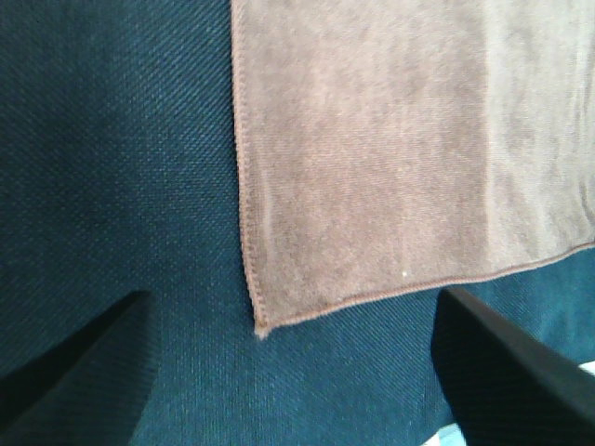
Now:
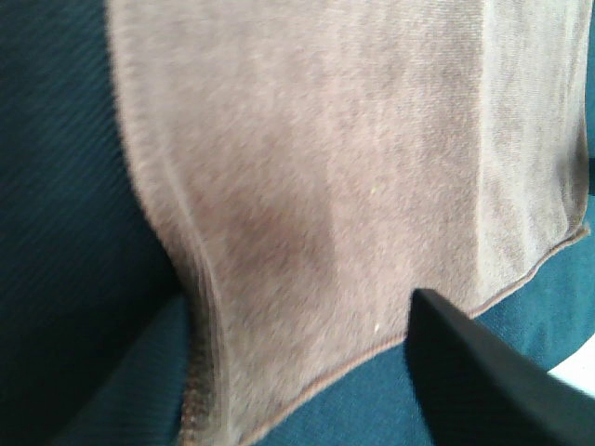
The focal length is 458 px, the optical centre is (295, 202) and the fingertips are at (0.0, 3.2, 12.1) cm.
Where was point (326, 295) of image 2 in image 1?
[358, 238]
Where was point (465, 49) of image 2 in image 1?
[472, 71]
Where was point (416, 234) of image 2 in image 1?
[436, 208]
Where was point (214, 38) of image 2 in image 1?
[289, 59]
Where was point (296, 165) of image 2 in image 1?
[339, 143]
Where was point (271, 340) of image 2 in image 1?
[321, 261]
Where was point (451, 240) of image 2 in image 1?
[465, 216]
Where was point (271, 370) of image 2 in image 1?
[321, 280]
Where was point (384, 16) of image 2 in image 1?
[407, 46]
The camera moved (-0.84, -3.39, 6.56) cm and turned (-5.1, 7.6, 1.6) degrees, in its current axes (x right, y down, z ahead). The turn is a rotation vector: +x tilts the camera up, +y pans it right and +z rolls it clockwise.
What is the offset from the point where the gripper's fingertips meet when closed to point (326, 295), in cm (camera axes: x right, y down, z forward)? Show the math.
Same point in image 1: (358, 238)
Lens distortion: small
Corrected for the turn = (358, 238) rotated by (5.1, -7.6, -1.6) degrees = (297, 196)
Shift in y = 196 - 295 = -99 px
Pixels from centre = 196 - 202 = -6 px
Depth = (focal length * move down - pixels from centre * move ahead) / shift = (458 * (-3.39) - (-6) * 6.56) / (-99) = (-1552.62 - (-39.36)) / (-99) = -1513.26 / (-99) = 15.3 cm
Right of the camera = (x - centre x) * depth / focal length = (326 - 295) * 15.3 / 458 = 1.0 cm
Down from the camera = (y - centre y) * depth / focal length = (295 - 202) * 15.3 / 458 = 3.1 cm
Offset = (right, down, depth) - fingertips = (1.0, 3.1, 15.3) - (0.0, 3.2, 12.1) = (1.0, -0.1, 3.2) cm
Between the fingers? no
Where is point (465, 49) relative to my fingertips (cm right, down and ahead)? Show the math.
Same point in image 1: (472, 71)
Lens distortion: small
Corrected for the turn = (472, 71) rotated by (5.1, -7.6, -1.6) degrees = (405, 28)
Shift in x = 405 - 465 = -60 px
Pixels from centre = 405 - 295 = 110 px
Depth = (focal length * move right - pixels from centre * move ahead) / shift = (458 * (-0.84) - 110 * 6.56) / (-60) = (-384.72 - 721.6) / (-60) = -1106.32 / (-60) = 18.4 cm
Right of the camera = (x - centre x) * depth / focal length = (465 - 295) * 18.4 / 458 = 6.8 cm
Down from the camera = (y - centre y) * depth / focal length = (49 - 202) * 18.4 / 458 = -6.1 cm
Offset = (right, down, depth) - fingertips = (6.8, -6.1, 18.4) - (0.0, 3.2, 12.1) = (6.8, -9.3, 6.3) cm
Between the fingers? no
